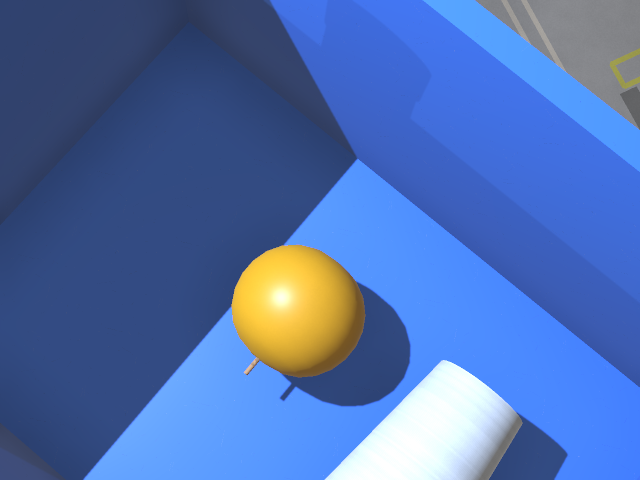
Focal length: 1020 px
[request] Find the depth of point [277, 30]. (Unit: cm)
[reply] I'd estimate 49.6 centimeters.
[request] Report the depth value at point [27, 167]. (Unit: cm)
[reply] 53.3 centimeters, roughly.
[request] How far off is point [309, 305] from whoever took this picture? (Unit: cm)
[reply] 49.1 centimeters from the camera.
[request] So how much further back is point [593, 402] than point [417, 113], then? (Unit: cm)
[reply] Point [593, 402] is farther by 10.1 centimeters.
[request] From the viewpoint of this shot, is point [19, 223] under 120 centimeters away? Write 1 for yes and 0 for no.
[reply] 1
